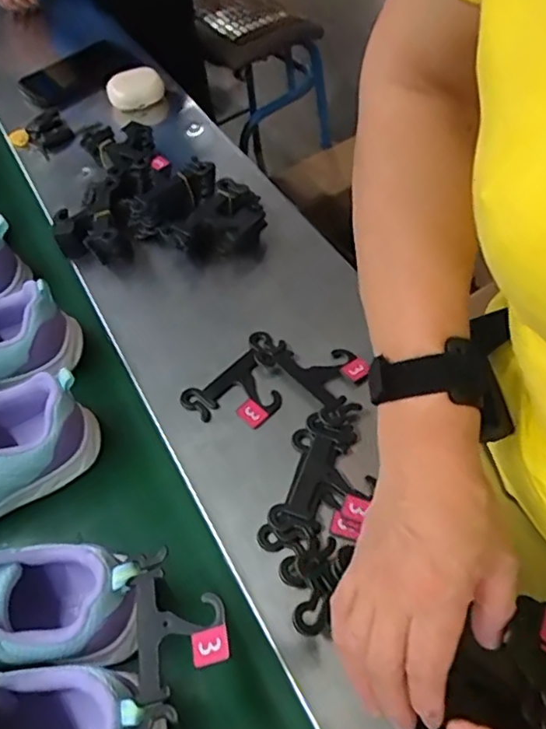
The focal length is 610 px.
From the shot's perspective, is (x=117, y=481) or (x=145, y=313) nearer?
(x=117, y=481)

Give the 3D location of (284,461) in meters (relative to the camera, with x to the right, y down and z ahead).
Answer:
(0.009, 0.078, 0.480)

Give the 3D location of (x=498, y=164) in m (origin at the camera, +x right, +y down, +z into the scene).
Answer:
(0.072, -0.064, 0.201)

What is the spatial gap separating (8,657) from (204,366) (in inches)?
10.76

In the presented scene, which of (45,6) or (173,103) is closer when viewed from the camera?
(173,103)

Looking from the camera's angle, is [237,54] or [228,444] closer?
[228,444]

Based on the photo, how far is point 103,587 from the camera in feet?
1.212

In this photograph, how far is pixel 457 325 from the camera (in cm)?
32.5

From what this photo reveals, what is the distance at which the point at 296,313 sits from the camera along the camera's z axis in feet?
1.850

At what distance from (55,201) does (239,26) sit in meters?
0.823

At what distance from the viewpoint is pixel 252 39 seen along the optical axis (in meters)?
1.323

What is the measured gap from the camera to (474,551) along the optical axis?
0.982ft

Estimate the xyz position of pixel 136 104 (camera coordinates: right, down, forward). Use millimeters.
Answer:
(-183, -346, 815)

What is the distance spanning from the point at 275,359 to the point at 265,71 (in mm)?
1343

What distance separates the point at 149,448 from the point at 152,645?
221 mm

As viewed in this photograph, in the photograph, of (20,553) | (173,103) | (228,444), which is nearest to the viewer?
(20,553)

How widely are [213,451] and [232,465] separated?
0.022 metres

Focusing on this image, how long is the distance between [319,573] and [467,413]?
15.7cm

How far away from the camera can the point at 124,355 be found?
552 mm

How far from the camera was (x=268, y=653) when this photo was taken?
0.428 metres

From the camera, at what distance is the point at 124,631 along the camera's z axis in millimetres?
398

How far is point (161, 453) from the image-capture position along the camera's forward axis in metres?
0.541

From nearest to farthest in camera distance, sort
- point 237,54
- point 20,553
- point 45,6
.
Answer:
point 20,553 < point 45,6 < point 237,54
